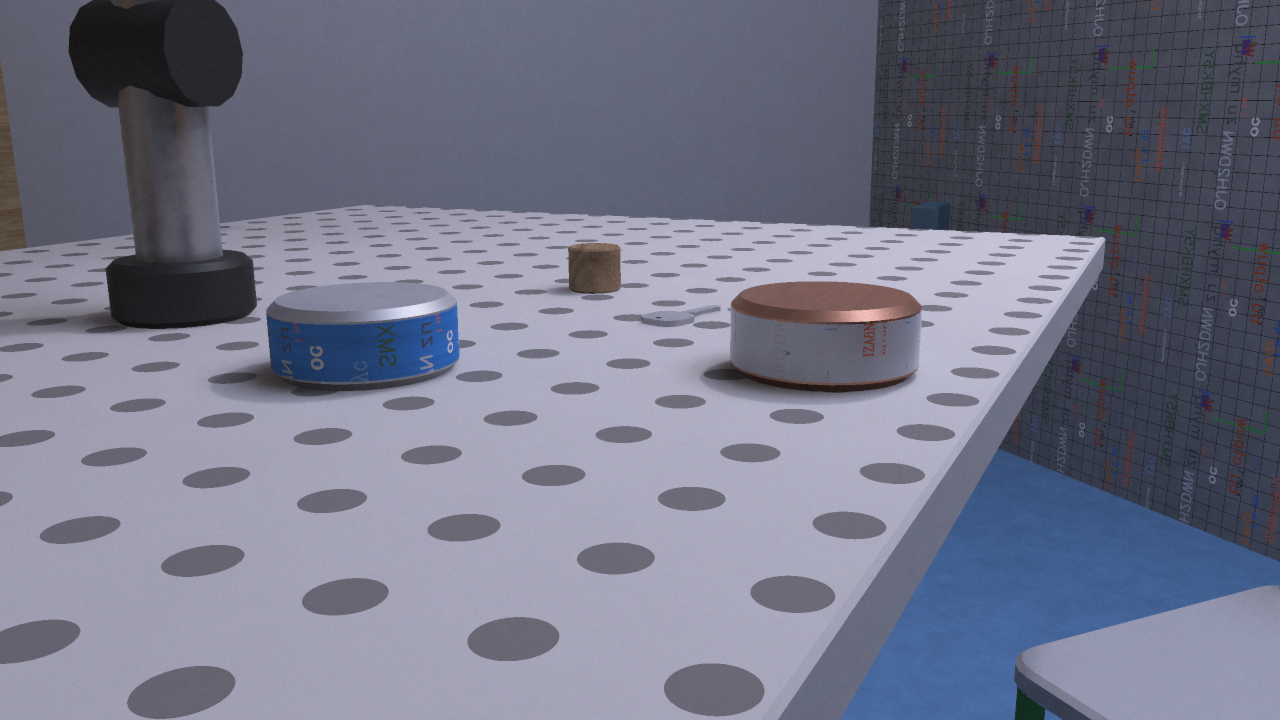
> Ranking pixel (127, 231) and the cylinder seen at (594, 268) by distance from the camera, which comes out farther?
pixel (127, 231)
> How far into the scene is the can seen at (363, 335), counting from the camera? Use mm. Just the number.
458
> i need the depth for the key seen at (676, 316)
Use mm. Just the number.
605
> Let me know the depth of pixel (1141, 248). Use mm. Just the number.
2653
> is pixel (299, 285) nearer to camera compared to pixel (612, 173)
yes
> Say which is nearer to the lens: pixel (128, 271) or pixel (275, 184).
pixel (128, 271)
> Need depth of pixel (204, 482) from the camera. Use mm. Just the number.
354
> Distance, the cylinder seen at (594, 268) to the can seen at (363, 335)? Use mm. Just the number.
257
